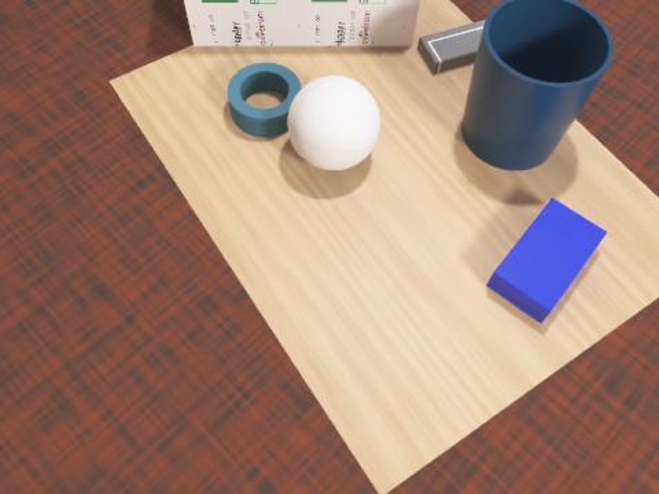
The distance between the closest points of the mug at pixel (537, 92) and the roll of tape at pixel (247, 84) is 106 mm.
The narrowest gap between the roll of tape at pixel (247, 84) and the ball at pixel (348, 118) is 6 mm.
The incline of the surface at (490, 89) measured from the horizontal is 87 degrees.
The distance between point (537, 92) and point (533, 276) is 100 mm.
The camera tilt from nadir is 29 degrees.
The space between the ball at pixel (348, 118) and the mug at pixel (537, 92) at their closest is 57 mm.
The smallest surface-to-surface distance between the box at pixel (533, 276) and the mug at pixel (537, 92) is 31 mm.
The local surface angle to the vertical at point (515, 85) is 1 degree.
